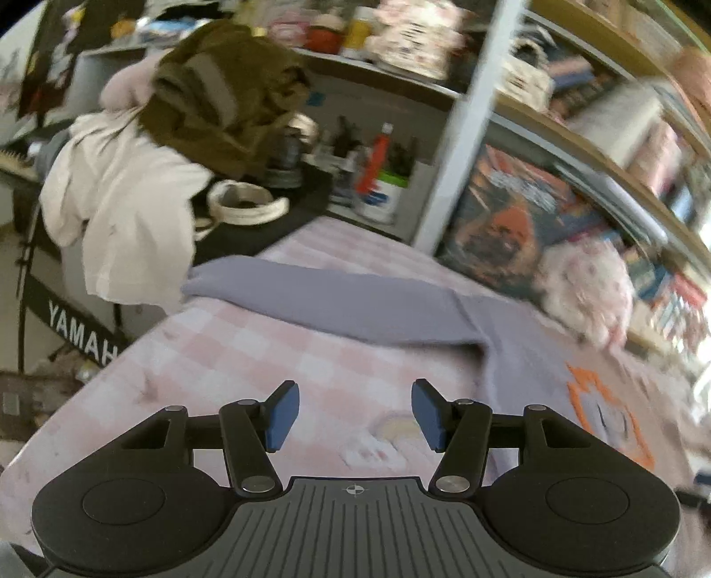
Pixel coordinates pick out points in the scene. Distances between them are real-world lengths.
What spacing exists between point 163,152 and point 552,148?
2.299 feet

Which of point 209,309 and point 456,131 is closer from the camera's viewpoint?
point 209,309

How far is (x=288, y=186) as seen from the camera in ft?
1.503

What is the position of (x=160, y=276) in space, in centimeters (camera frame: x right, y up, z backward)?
(-21.2, 3.2, -31.3)

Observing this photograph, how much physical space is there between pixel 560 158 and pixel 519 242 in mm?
264

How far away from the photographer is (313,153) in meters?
0.619

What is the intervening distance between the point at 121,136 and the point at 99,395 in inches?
14.69

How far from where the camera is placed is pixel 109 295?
0.313m

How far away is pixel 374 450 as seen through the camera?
7.44 inches

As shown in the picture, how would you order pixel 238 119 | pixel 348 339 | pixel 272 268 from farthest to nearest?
pixel 238 119 > pixel 272 268 > pixel 348 339

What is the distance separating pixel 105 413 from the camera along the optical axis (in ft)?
0.452

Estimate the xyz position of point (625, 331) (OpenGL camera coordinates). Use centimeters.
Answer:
(52.0, -4.7, -48.4)

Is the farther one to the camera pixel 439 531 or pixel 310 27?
pixel 310 27

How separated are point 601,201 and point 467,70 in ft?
1.212

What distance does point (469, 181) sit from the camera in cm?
51.8

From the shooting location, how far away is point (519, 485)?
5.5 cm

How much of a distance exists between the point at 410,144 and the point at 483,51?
0.987 feet

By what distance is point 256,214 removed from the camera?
358mm

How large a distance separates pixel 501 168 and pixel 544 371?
0.355 metres

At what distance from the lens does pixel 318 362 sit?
0.242 meters

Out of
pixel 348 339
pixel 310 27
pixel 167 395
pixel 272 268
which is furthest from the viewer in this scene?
pixel 310 27

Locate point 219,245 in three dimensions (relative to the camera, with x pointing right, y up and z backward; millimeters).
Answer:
(-148, 66, -333)
